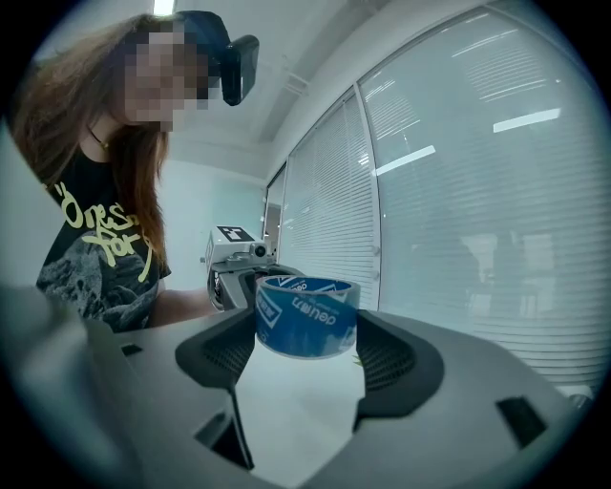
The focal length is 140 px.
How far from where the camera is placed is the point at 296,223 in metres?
1.20

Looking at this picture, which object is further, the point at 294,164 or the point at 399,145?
the point at 294,164

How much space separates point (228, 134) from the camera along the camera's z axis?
2.10 m

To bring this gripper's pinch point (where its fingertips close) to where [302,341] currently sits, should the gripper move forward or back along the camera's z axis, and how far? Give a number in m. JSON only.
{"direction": "back", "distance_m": 0.031}

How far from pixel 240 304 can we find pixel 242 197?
7.770 ft

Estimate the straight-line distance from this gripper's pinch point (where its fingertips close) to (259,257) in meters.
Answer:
0.13

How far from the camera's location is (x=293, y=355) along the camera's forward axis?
0.08 metres

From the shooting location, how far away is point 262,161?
2.36 m

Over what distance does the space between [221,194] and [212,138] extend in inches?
45.63

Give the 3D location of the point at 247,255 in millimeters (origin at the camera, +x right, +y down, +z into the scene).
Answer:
(-88, 20, 207)

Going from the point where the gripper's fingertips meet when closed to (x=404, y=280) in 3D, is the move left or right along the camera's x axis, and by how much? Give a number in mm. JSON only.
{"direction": "right", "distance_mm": 348}

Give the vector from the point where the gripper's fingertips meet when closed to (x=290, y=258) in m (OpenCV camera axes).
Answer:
(-0.126, 0.086, 1.104)

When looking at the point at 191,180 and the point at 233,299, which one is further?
the point at 191,180

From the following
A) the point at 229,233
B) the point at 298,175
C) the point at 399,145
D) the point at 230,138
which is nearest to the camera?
the point at 229,233

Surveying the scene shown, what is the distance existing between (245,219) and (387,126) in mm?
2101

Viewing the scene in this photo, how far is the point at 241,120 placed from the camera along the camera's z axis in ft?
6.72

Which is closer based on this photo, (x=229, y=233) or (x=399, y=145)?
(x=229, y=233)

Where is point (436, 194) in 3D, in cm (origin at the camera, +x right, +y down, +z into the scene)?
(42.5, -15.6, 36.3)

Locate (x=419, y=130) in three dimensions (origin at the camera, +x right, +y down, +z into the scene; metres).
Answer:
(0.443, -0.438, 0.390)

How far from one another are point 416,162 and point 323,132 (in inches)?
35.07

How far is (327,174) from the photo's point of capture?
2.937 feet

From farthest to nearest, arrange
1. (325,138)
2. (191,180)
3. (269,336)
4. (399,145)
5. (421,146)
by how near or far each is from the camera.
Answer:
(191,180)
(325,138)
(399,145)
(421,146)
(269,336)

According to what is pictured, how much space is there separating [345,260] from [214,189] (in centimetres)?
223.1

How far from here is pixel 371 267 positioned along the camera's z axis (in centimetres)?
55.6

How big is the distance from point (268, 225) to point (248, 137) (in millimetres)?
1798

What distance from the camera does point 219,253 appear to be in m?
0.18

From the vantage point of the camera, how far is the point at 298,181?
1.27 metres
